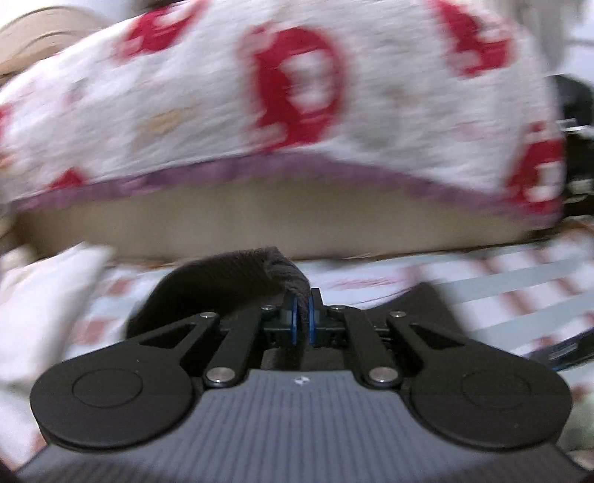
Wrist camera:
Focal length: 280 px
Of the spot at (333, 423) and the spot at (447, 262), the more distant from the viewpoint is the spot at (447, 262).
The range from the camera to the spot at (284, 450) is 1.4in.
The actual distance between the spot at (401, 291) and the spot at (284, 450) is close to 17.6in.
Straight-line distance, the spot at (495, 255) to the spot at (503, 330): 9.2in.
The spot at (495, 255) is at a depth of 19.8in.
From the spot at (325, 138) to the spot at (333, 423) it is 17.9in.
